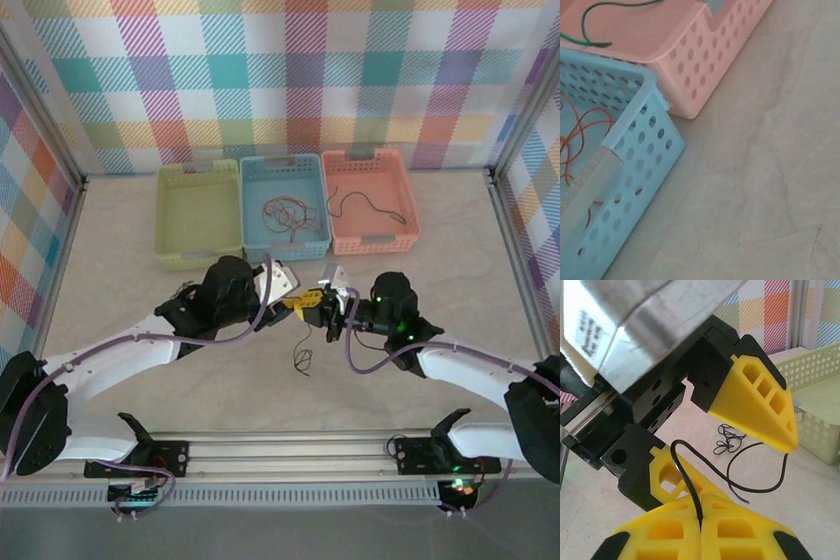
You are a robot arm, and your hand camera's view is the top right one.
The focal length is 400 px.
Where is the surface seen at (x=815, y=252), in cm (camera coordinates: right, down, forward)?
(7.6, 7.5, 25.4)

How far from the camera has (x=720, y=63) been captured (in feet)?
1.191

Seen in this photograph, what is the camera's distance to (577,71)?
35.5cm

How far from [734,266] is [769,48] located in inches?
8.14

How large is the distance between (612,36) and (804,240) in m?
0.325

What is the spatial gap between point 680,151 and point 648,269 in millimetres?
99

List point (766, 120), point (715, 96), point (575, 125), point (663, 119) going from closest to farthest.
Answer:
1. point (663, 119)
2. point (766, 120)
3. point (715, 96)
4. point (575, 125)

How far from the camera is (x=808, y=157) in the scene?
29.7 centimetres

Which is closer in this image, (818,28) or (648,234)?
(648,234)

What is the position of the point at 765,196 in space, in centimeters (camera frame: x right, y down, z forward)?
(4.8, 4.2, 29.3)

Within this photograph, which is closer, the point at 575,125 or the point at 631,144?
the point at 631,144

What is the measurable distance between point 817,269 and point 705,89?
0.182 metres

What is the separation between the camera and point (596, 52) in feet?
1.058

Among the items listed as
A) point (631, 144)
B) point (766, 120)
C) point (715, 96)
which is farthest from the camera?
point (715, 96)

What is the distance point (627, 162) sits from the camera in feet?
0.949

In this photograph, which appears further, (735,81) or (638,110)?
(735,81)

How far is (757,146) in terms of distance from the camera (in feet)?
1.052

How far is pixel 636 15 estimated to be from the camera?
0.480 metres

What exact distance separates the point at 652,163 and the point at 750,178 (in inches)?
2.99

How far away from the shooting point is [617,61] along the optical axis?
30.7 centimetres

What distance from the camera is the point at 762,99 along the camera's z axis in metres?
0.346

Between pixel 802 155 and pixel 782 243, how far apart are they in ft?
0.234

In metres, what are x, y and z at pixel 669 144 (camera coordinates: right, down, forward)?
(-0.024, 0.004, 0.324)
